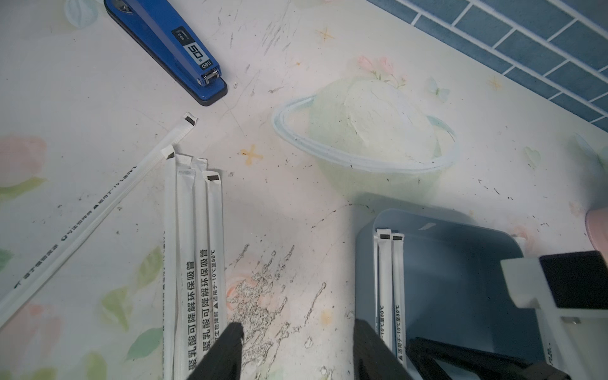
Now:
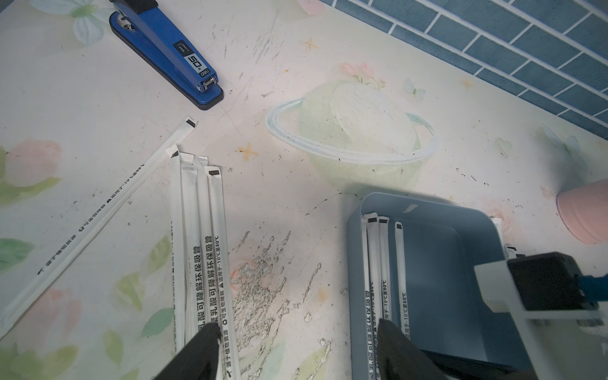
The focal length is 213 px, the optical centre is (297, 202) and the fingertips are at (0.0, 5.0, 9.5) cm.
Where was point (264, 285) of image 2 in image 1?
[263, 305]
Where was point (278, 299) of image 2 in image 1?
[277, 321]
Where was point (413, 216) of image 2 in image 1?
[429, 233]
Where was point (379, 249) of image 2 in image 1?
[392, 269]
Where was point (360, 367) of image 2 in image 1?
out of view
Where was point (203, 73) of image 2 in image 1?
[204, 65]
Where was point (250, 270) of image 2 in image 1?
[248, 287]
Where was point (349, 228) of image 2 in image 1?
[359, 244]
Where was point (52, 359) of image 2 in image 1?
out of view
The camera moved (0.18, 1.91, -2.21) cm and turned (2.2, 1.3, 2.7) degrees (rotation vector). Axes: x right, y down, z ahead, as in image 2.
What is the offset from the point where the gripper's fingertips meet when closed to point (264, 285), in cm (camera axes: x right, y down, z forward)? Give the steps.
In image 1: (263, 305)
Lens distortion: small
Corrected for the turn = (263, 305) rotated by (-2.2, -1.3, -2.7) degrees = (263, 317)
Shift in y = 317 - 285 = 32 px
Pixels from centre = 317 - 202 = 115 px
Depth = (focal length × move down - pixels from centre × move ahead) / shift = (213 × 1.91 - 115 × (-2.21)) / 32 = (406.83 - (-254.15)) / 32 = 660.98 / 32 = 20.7 cm
Right of the camera ≈ -3.2 cm
Down from the camera ≈ 7.4 cm
From the fingertips = (right, down, depth) - fingertips = (-3.2, 7.4, 20.7) - (0.0, 5.0, 9.5) = (-3.2, 2.4, 11.2) cm
If I closed now, would that point be between the fingertips? no
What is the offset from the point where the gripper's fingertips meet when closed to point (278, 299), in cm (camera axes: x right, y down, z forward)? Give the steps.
In image 1: (277, 321)
Lens distortion: small
Corrected for the turn = (277, 321) rotated by (-2.2, -1.3, -2.7) degrees = (278, 333)
Shift in y = 333 - 299 = 34 px
Pixels from centre = 333 - 202 = 131 px
Depth = (focal length × move down - pixels from centre × move ahead) / shift = (213 × 1.91 - 131 × (-2.21)) / 34 = (406.83 - (-289.51)) / 34 = 696.34 / 34 = 20.5 cm
Right of the camera ≈ -1.8 cm
Down from the camera ≈ 8.7 cm
From the fingertips = (right, down, depth) - fingertips = (-1.8, 8.7, 20.5) - (0.0, 5.0, 9.5) = (-1.8, 3.7, 11.0) cm
If I closed now, would that point be between the fingertips? no
